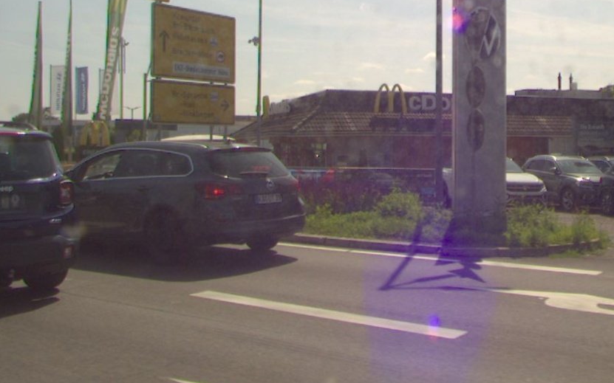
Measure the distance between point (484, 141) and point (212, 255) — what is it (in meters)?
4.07

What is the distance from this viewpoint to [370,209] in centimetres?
1307

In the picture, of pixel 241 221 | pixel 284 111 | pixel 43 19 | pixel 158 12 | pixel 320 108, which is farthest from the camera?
pixel 43 19

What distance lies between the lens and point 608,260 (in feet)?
30.6

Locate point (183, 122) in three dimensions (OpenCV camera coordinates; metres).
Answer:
(-2.59, -1.47, 16.32)

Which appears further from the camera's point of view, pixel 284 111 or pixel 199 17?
pixel 284 111

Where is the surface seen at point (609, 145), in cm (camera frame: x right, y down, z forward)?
(1097, -155, 2504)

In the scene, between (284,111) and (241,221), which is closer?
(241,221)

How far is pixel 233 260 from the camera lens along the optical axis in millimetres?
9649

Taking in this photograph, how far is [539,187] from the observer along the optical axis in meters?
18.8

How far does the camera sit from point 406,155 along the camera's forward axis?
31.8m

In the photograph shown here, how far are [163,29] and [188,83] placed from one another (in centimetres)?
122

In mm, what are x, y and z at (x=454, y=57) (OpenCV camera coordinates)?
(2421, -2128, 11701)

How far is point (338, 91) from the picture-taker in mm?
30715

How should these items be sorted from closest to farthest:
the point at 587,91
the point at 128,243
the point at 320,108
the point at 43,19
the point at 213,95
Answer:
the point at 128,243 → the point at 213,95 → the point at 320,108 → the point at 587,91 → the point at 43,19

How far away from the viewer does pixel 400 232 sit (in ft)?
34.9

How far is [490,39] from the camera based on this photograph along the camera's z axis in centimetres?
1216

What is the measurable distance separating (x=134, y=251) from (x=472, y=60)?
19.8 ft

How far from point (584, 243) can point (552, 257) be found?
1143 millimetres

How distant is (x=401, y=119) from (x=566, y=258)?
21.2 m

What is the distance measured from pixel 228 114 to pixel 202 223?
8.57 meters

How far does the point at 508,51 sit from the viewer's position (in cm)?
1245

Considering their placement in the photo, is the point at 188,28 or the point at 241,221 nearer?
the point at 241,221
